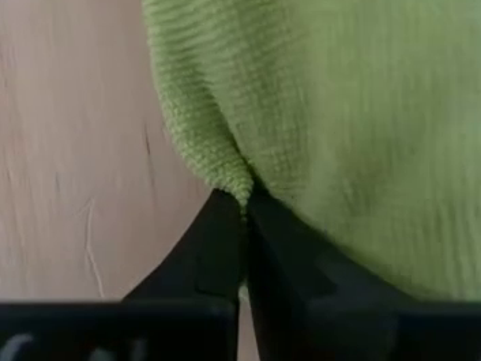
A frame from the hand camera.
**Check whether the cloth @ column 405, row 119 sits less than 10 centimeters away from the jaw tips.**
Yes.

